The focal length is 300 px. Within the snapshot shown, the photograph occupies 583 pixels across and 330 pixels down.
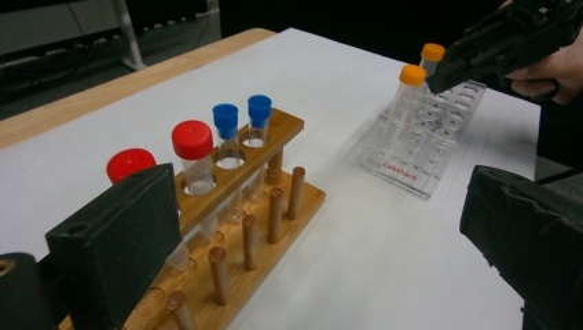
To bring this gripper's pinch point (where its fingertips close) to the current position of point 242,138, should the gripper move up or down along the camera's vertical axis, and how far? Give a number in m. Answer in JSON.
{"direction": "up", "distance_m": 0.029}

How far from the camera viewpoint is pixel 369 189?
1.052ft

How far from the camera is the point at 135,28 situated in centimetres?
212.6

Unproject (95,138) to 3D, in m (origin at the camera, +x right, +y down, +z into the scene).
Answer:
(-0.231, -0.032, 0.350)

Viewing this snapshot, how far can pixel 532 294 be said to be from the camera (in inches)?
2.56

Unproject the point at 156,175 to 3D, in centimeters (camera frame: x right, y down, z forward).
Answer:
(-3.5, 0.2, 7.6)

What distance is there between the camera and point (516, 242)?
68 mm

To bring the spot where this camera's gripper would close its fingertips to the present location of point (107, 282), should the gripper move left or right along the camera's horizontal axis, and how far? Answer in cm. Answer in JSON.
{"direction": "left", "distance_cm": 4.6}

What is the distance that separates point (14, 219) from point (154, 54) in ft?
6.497

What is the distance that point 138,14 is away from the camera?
2099mm

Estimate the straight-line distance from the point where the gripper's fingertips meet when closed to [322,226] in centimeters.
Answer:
17.5

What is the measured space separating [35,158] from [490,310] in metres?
0.455

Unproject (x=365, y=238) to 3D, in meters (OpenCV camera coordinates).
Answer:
(0.067, 0.067, 0.274)

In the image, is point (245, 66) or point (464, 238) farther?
point (245, 66)

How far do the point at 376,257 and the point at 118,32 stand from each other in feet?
7.926

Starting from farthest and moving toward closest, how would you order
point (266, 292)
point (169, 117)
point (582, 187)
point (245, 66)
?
point (582, 187) → point (245, 66) → point (169, 117) → point (266, 292)

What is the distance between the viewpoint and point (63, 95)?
1.522 m

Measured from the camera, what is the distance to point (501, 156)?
0.380m

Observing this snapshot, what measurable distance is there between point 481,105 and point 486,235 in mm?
486

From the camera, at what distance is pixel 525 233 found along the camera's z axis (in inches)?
2.58

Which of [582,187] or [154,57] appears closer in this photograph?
[582,187]

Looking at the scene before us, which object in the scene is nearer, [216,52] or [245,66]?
[245,66]

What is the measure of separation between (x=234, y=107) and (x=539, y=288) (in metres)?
0.173

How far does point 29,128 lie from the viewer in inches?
15.05

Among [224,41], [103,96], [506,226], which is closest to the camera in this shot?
[506,226]

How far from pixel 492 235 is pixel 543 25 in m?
0.301

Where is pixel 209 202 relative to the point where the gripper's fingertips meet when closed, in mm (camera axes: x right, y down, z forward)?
(-60, 15, 69)
